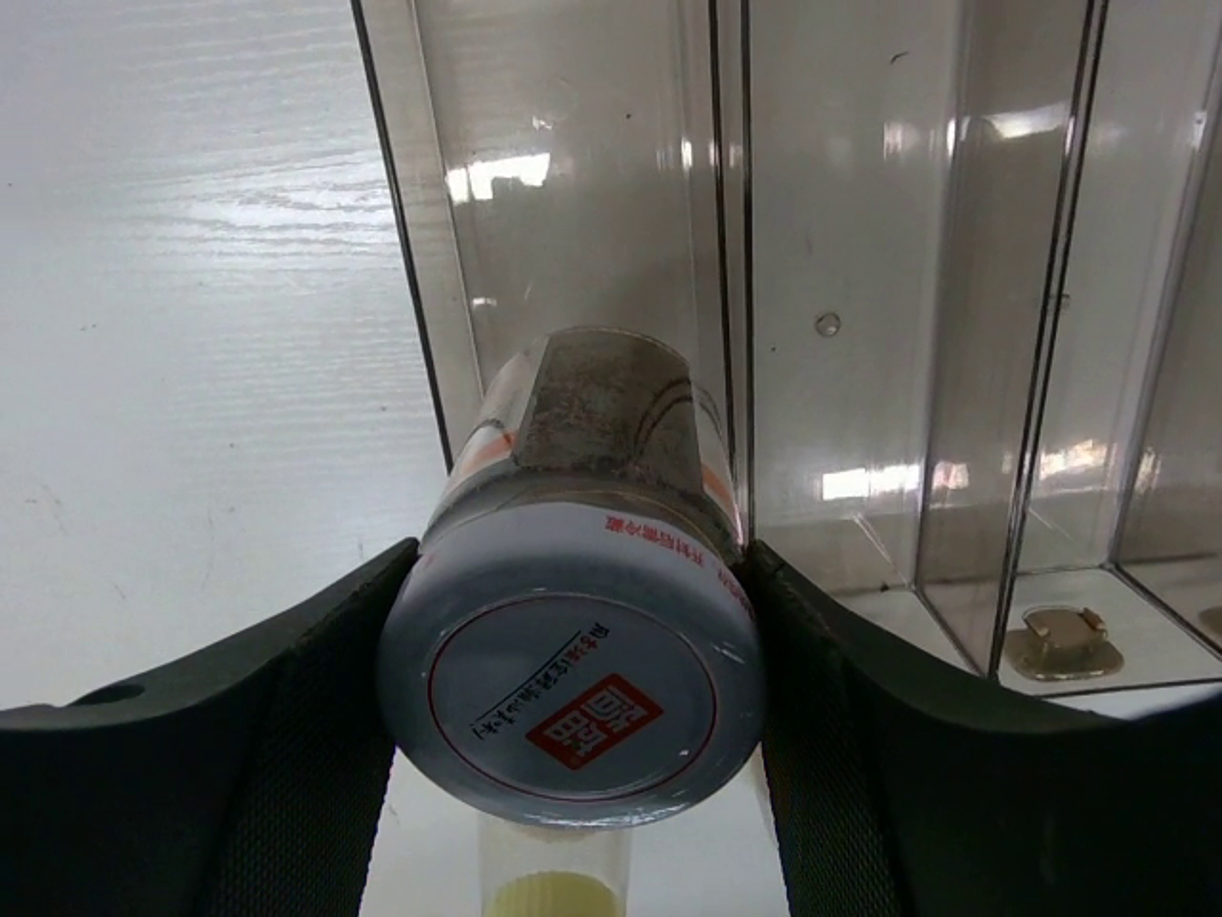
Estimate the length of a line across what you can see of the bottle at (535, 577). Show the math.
Physical size ≈ 4.8 cm
Edge pixels: (409, 577), (734, 577)
Size in pixels = 734 - 409 = 325 px
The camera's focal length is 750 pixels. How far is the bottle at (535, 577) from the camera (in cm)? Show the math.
Distance from the camera = focal length × physical size / size in pixels = 750 × 4.8 / 325 = 11.1 cm
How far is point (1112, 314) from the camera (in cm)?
25.5
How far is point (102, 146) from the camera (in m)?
0.22
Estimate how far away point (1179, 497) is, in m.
0.29
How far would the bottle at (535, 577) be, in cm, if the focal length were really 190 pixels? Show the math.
Distance from the camera = focal length × physical size / size in pixels = 190 × 4.8 / 325 = 2.8 cm
